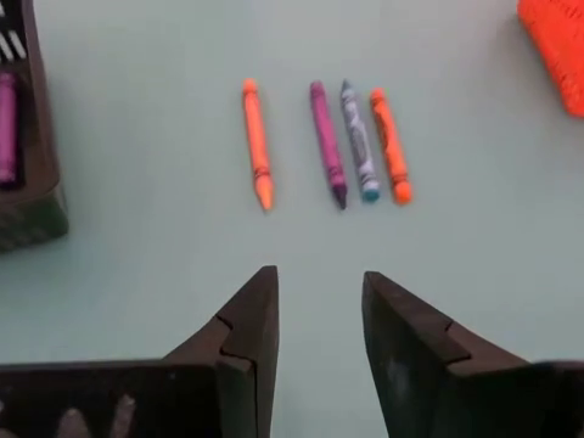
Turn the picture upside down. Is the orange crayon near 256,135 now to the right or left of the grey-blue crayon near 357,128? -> right
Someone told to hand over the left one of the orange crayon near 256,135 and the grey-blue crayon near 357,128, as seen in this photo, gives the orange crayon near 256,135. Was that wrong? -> no
